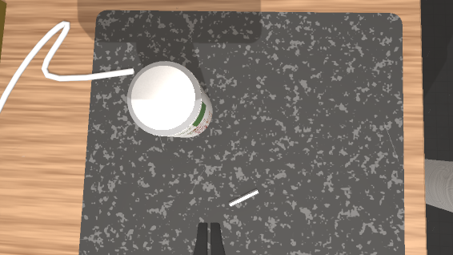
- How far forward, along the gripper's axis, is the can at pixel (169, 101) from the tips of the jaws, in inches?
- approximately 5.1 inches
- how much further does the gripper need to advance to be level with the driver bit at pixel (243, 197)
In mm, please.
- approximately 223 millimetres
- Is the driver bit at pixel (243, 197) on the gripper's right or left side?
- right
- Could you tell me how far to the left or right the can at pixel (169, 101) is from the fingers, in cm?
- left: 2.7 centimetres
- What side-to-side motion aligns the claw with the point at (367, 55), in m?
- right: 0.160 metres
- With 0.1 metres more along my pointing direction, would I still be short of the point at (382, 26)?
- yes
